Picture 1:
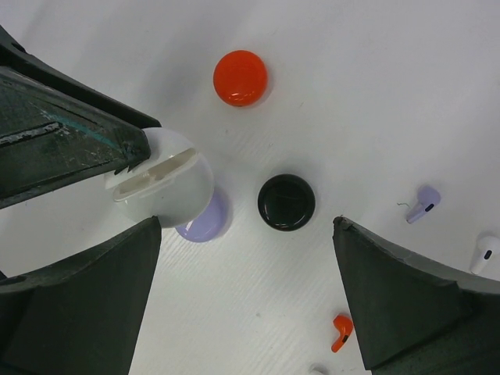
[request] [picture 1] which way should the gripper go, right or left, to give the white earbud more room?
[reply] left
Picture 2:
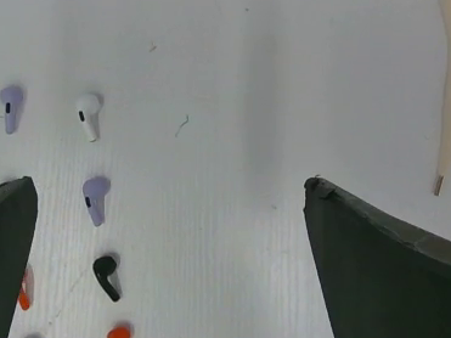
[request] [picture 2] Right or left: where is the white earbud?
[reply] left
